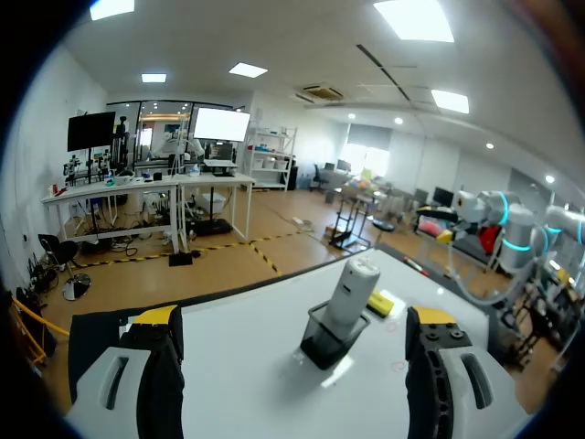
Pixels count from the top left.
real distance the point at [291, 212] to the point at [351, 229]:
1.17 m
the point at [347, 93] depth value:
3.27 m
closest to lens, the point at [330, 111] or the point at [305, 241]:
The point at [305, 241]
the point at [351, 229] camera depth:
2.94 m
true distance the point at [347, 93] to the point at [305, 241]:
3.21 m
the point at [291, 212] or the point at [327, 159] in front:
The point at [291, 212]
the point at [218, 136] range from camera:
1.86 m
